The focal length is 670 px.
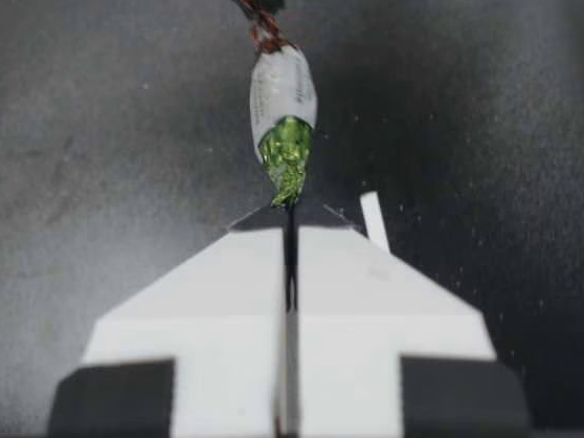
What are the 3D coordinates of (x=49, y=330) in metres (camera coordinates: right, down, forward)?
(-0.144, 0.066, 0.393)

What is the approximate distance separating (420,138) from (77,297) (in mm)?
219

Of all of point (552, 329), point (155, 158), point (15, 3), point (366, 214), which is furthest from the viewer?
point (15, 3)

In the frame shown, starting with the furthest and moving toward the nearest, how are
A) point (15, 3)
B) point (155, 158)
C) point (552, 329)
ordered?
point (15, 3) > point (155, 158) > point (552, 329)

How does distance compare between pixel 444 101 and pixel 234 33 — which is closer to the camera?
pixel 444 101

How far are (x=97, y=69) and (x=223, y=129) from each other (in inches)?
4.15

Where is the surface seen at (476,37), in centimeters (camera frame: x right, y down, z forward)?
(10.5, -10.3, 38.1)

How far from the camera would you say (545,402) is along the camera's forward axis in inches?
12.29

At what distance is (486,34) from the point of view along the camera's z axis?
0.380m

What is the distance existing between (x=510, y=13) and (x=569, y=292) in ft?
0.534

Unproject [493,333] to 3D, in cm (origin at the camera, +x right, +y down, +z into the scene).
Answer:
(9.9, 5.6, 32.8)

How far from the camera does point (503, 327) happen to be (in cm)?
32.8

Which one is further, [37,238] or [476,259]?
[37,238]

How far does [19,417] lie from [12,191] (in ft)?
0.471

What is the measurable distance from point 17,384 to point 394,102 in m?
0.273

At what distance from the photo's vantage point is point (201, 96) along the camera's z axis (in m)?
0.416

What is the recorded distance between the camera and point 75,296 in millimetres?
396

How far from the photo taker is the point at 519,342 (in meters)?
0.324

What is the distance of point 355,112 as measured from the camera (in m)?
0.385

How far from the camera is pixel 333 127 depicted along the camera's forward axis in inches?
15.20

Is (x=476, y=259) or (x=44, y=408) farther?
(x=44, y=408)

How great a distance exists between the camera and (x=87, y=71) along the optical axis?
0.444 meters

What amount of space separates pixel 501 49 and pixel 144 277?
241 millimetres
